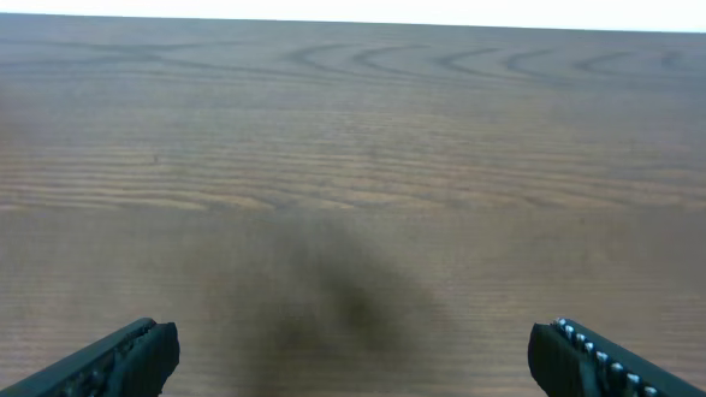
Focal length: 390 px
Along the viewing direction, how far away is point (x=411, y=16)?
Answer:
around 57.6 cm
quick check: point (x=236, y=113) or point (x=389, y=353) closer to cam?
Answer:
point (x=389, y=353)
between point (x=90, y=122) and point (x=629, y=82) which is further from camera
Answer:
point (x=629, y=82)
How far back from the lens is point (x=108, y=137)?
Answer:
around 40.4 cm
How far from the camera would you say point (x=671, y=161) is?
Answer:
around 42.3 cm
How distant is point (x=389, y=353) from point (x=629, y=82)?
Answer:
around 49.7 cm
